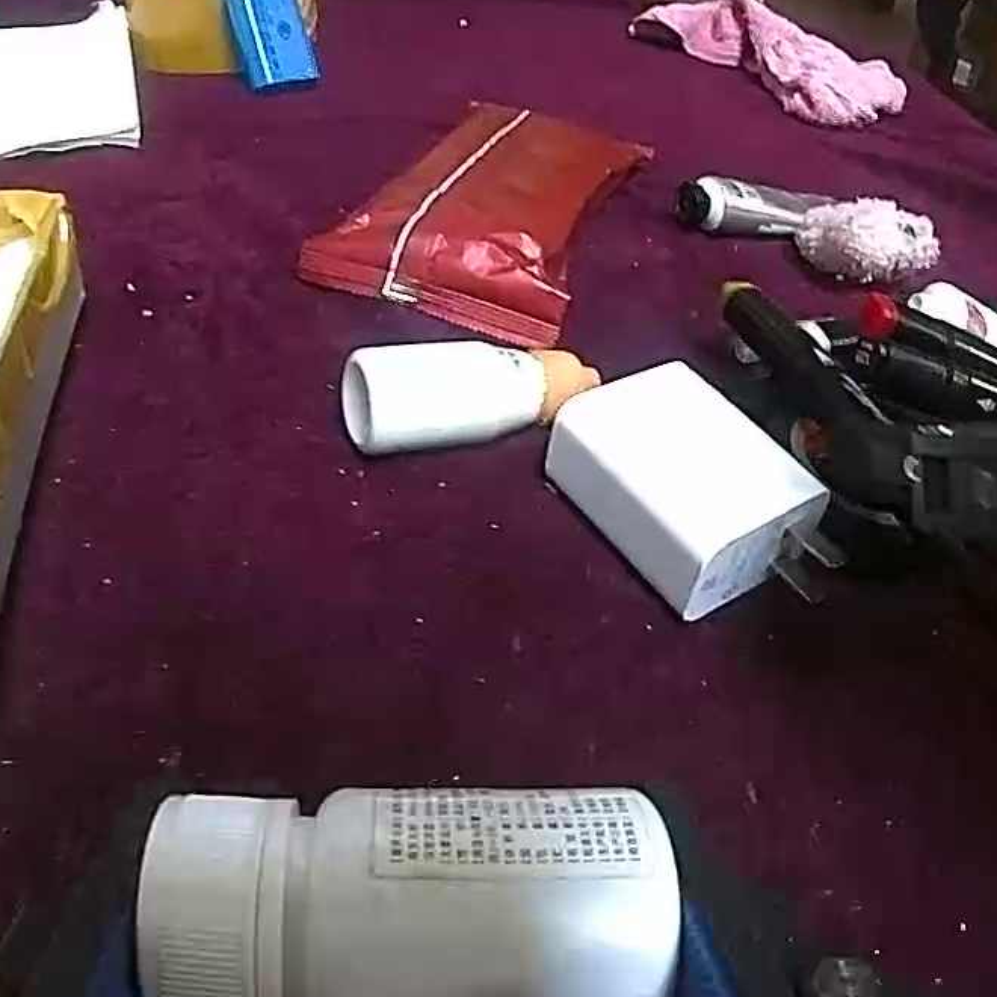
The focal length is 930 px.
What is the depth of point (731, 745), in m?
0.189
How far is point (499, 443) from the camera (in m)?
0.248
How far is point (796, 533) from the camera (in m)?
0.209
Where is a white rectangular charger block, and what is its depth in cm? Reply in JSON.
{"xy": [694, 494], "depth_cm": 20.3}
